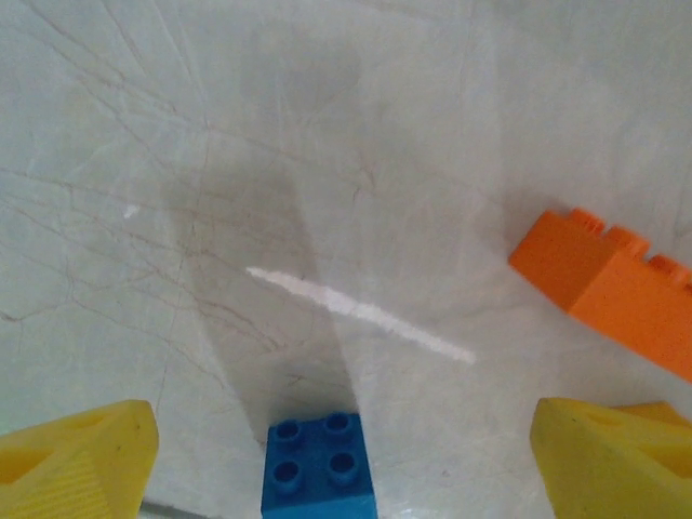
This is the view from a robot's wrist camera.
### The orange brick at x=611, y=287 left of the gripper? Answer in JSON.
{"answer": false}

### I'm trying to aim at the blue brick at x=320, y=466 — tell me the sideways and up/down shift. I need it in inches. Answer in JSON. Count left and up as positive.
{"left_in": 0.3, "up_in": -1.5}

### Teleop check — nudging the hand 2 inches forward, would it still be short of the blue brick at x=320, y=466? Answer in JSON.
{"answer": false}

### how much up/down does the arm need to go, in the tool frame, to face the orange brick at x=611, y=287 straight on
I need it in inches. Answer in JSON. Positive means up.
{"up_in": 1.0}

